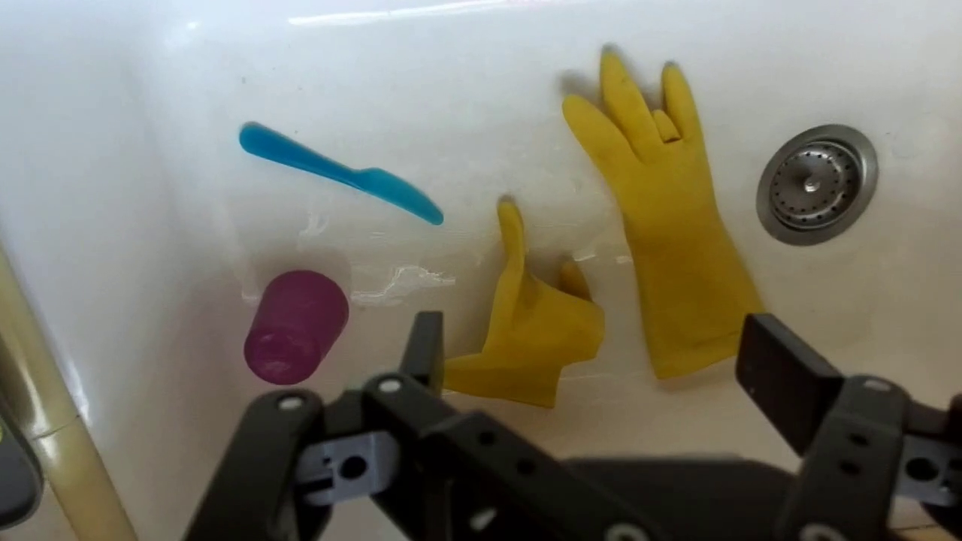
1. Ranked by vertical place in the image, with rank 1 nearest the top edge, which of the blue plastic knife at pixel 341,173 or the purple cup at pixel 297,327 has the higher-numbered rank?
The purple cup.
2. Is the purple cup at pixel 297,327 lost if only the right half of the frame is kept?
Yes.
